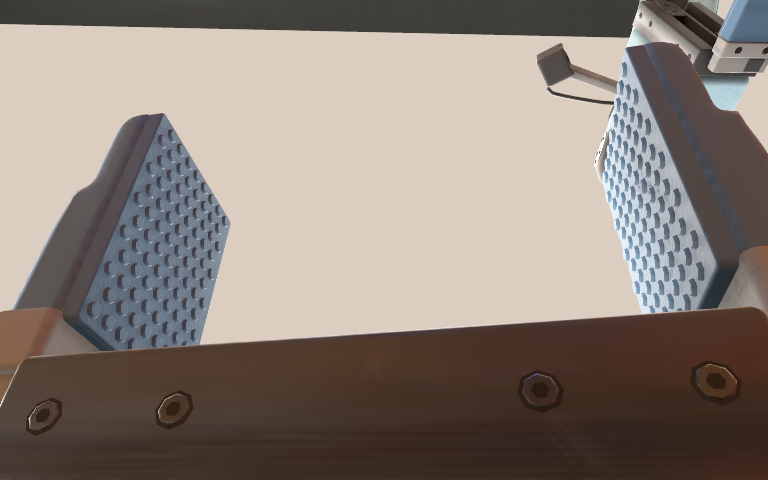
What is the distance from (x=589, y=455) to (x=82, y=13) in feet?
15.52

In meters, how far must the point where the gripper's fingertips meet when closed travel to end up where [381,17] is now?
4.38

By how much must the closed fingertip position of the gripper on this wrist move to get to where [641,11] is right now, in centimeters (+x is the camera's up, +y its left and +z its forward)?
(16.4, -20.7, 32.8)

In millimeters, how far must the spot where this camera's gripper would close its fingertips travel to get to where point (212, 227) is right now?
50

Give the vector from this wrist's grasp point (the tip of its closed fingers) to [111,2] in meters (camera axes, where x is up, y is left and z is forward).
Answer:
(1.634, 1.902, 3.798)

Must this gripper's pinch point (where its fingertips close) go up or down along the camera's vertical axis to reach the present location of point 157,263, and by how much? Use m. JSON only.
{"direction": "down", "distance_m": 0.026}

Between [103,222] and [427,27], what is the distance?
448.8 cm

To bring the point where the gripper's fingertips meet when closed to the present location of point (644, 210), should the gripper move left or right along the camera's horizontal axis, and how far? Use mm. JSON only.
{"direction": "right", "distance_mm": 45}

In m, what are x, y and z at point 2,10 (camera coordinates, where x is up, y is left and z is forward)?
(1.585, 2.634, 3.891)

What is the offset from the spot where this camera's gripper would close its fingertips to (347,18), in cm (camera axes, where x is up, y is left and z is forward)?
(161.8, 27.2, 403.9)

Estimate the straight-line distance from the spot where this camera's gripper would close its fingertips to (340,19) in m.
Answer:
4.36

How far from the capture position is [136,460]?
0.214 feet

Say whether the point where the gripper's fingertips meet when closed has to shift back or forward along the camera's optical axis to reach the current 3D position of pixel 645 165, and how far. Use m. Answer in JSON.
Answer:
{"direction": "back", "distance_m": 0.030}

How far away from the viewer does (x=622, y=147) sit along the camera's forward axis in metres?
0.11

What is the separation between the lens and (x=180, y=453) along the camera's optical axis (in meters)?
0.07

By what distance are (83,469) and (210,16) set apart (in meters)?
4.48

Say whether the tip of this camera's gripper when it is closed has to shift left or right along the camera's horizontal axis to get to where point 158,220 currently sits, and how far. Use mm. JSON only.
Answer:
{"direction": "left", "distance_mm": 49}

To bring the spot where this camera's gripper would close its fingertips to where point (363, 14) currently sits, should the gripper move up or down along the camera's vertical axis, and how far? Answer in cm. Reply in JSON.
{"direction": "up", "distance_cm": 164.4}

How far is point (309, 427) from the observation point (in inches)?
2.51

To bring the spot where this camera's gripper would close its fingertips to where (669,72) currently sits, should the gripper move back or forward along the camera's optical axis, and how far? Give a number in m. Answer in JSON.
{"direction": "back", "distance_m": 0.030}
